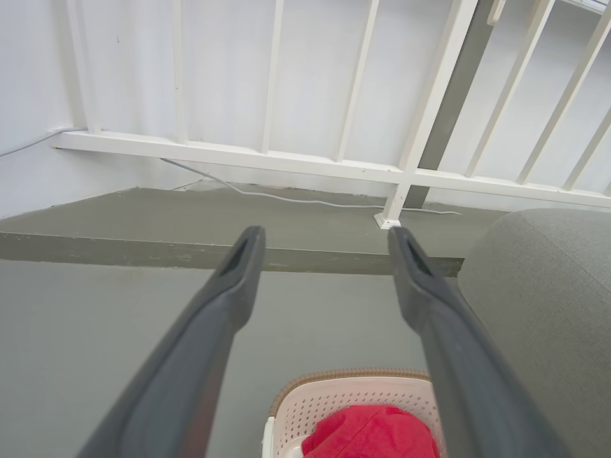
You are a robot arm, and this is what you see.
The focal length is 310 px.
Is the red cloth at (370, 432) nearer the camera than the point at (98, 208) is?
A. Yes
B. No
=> A
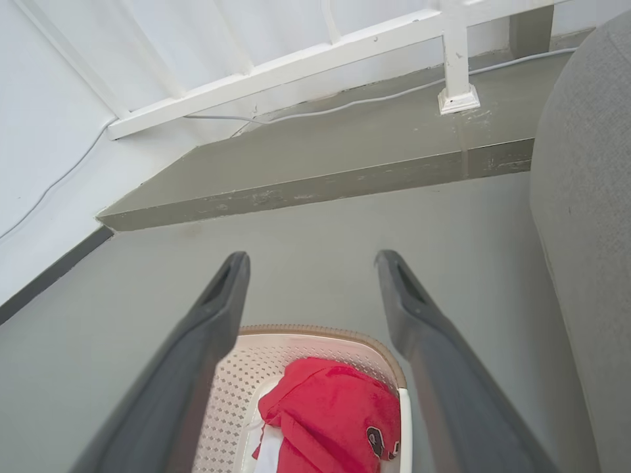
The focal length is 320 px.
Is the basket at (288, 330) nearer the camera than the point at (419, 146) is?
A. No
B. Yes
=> B
